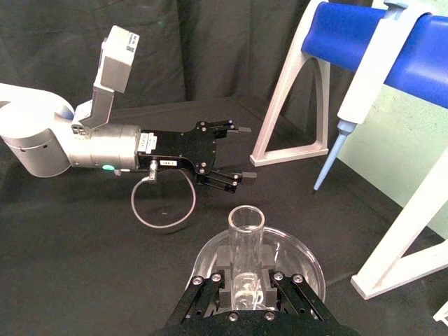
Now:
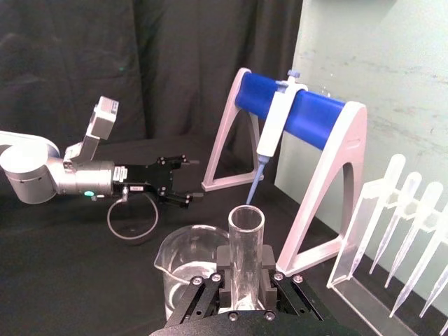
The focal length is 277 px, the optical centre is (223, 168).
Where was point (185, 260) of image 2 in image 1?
hidden
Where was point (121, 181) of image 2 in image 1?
[148, 153]
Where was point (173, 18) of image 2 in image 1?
out of view
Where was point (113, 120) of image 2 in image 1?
[129, 63]
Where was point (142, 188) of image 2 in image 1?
[175, 163]
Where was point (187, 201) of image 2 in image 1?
[234, 182]
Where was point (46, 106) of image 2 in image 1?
[73, 61]
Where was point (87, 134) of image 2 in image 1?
[96, 85]
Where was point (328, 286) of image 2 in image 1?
[436, 318]
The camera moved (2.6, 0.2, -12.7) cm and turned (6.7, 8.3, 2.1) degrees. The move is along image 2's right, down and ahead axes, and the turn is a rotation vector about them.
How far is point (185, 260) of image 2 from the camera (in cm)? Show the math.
Same point in image 1: hidden, so can't triangulate
Depth by eye ≈ 37.6 cm
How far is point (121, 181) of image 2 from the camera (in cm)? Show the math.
Same point in image 1: (148, 153)
Lens distortion: small
Without the rotation = (148, 153) rotated by (-6.7, -8.3, -2.1) degrees = (103, 189)
Disparity in x = 103 − 121 = -18 px
Pixels from centre = 103 − 223 = -120 px
Depth = (focal length × move right − pixels from centre × move ahead) ÷ disparity = (277 × 2.6 − (-120) × (-12.7)) ÷ (-18) = (720.2 − 1524) ÷ (-18) = -803.8 ÷ (-18) = 44.7 cm
